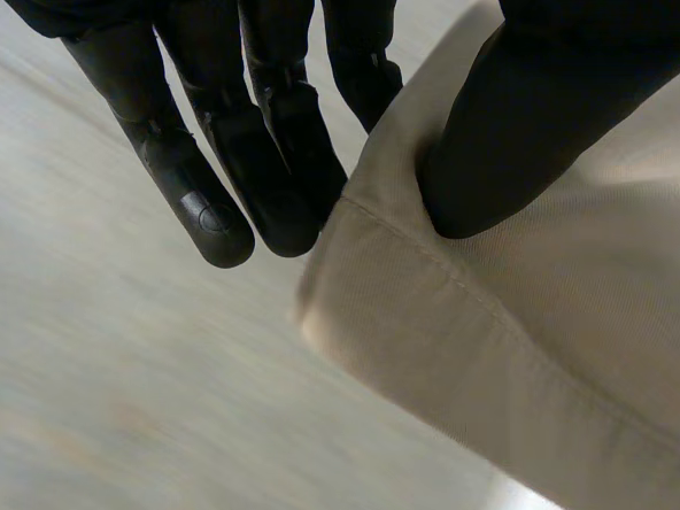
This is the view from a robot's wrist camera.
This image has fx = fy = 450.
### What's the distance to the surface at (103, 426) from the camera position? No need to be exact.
Around 44 centimeters.

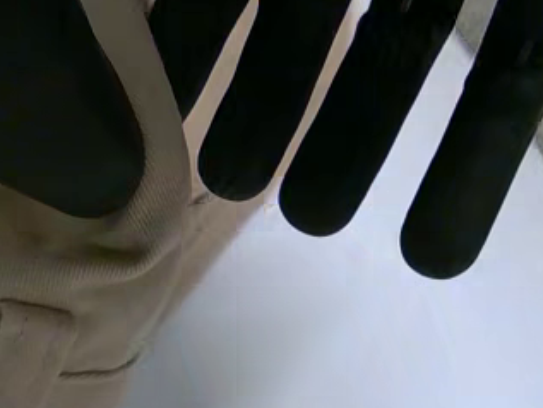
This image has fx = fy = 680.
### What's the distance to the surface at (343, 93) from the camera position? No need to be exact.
Around 14 centimeters.

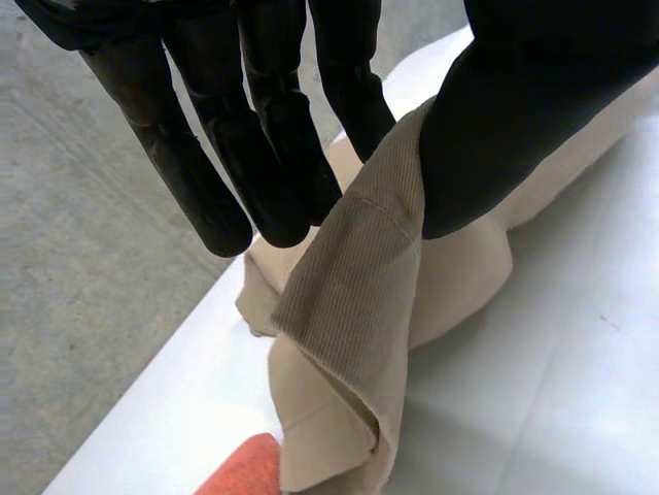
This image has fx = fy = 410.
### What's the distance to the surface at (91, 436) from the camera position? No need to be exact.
Around 55 centimeters.

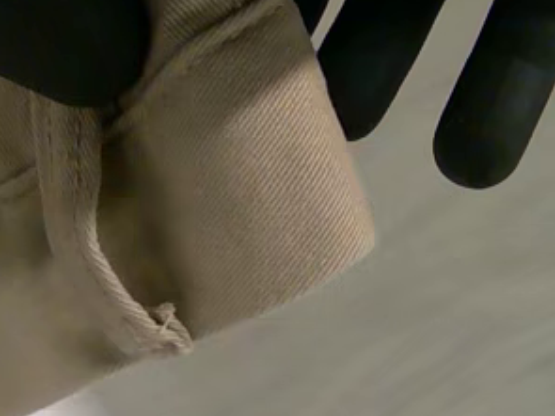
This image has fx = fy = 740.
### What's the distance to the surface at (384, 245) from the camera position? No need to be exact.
Around 55 centimeters.

